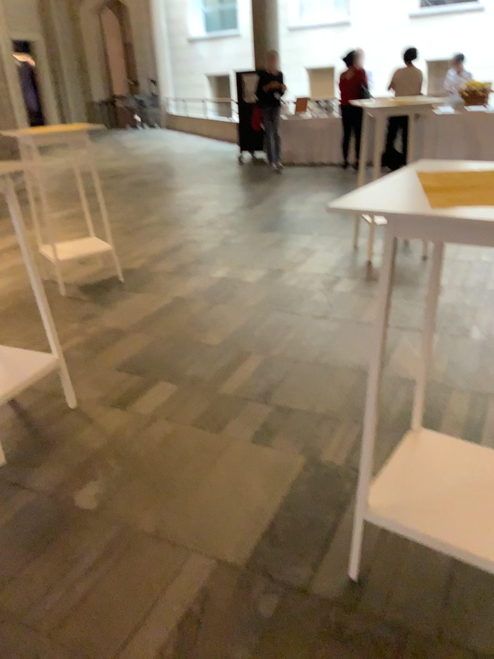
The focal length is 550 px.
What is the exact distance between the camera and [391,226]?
1232 mm

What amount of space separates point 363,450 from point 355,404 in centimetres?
40

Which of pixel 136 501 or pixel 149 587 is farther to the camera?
pixel 136 501

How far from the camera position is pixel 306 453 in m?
2.31

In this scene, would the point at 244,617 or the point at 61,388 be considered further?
the point at 61,388

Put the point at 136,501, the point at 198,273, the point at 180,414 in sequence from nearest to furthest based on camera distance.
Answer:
the point at 136,501, the point at 180,414, the point at 198,273

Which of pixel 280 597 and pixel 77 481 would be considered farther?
pixel 77 481

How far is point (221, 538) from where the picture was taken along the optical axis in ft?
6.29

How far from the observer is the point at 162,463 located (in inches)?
91.0

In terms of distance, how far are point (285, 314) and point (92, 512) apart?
76.4 inches

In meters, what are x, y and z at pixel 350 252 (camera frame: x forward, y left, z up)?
(4.73, -0.88, 0.65)

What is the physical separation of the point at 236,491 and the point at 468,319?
2.04m

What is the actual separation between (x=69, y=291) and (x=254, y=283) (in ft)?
4.76

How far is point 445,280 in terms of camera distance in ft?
13.0

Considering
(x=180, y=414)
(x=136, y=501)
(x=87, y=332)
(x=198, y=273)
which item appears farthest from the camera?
(x=198, y=273)

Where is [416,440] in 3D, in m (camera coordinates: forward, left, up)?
(1.86, -0.57, -0.38)

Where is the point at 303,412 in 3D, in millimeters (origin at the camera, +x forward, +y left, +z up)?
(2580, -262, -397)

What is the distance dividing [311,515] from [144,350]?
1.65m

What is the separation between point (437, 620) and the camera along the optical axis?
1.59 meters

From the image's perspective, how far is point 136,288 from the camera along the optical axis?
4.26m

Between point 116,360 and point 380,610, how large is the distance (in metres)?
2.05

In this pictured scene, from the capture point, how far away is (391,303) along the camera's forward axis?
3.61 meters

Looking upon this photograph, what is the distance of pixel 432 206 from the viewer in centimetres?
123
